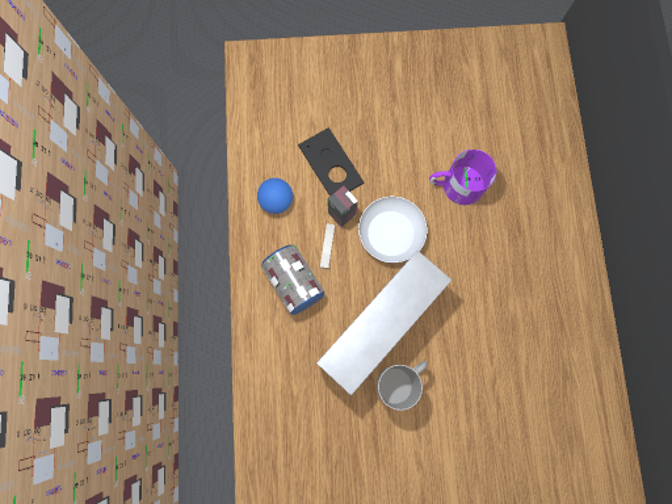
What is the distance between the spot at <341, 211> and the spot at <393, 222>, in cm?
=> 13.6 cm
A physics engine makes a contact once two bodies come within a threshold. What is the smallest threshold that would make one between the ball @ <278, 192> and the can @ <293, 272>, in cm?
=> 6.9 cm
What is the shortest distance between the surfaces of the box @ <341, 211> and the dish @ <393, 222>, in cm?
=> 1.3 cm
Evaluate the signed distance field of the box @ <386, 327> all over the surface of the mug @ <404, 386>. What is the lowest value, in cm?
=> 1.5 cm
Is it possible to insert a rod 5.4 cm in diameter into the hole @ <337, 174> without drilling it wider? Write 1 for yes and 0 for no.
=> 0
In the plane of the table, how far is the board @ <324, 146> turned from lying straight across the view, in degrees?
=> 59 degrees
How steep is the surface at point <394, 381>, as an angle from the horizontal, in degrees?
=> 0 degrees
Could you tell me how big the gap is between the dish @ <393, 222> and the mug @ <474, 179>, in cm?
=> 5.3 cm
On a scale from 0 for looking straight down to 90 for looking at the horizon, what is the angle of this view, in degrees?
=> 12 degrees
